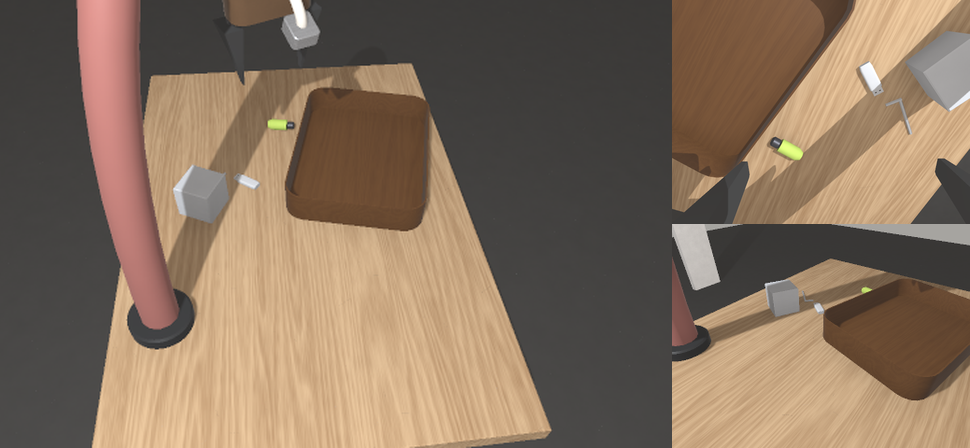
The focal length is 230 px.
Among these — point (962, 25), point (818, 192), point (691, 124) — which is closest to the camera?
point (962, 25)

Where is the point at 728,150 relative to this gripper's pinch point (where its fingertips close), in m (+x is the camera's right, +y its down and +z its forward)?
(-0.153, 0.033, 0.237)

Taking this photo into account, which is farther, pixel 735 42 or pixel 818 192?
pixel 818 192

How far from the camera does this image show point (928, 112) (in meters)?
0.33

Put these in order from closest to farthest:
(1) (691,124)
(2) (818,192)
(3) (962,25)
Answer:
1. (3) (962,25)
2. (1) (691,124)
3. (2) (818,192)

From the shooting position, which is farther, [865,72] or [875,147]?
[875,147]

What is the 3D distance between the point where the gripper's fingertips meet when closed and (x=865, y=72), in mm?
206

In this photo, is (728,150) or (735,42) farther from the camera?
(728,150)

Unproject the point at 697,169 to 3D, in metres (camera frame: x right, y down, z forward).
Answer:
(-0.165, 0.077, 0.307)

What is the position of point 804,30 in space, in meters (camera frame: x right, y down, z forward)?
(-0.020, -0.101, 0.283)

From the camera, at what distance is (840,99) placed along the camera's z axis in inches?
12.68

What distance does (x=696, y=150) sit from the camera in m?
0.33

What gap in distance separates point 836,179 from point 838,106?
13.0 centimetres

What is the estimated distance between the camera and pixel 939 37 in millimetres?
284

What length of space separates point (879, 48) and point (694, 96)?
0.845 feet

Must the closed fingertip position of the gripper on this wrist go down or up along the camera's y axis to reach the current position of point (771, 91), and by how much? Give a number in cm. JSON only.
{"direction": "up", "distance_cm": 5.5}

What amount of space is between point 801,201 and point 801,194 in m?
0.01

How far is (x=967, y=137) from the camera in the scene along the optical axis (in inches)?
13.64

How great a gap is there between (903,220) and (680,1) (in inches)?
18.72

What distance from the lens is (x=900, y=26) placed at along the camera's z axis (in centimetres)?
28.4

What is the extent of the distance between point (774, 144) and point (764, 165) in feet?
0.18

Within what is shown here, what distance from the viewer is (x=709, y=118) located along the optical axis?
329mm

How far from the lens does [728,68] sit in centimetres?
30.1

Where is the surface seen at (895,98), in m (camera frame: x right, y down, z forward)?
(0.104, -0.019, 0.322)

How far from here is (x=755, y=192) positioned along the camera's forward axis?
38.7cm

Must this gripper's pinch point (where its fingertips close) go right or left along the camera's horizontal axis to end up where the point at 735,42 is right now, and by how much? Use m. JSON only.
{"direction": "left", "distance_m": 0.119}

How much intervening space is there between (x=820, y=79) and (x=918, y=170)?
0.717ft
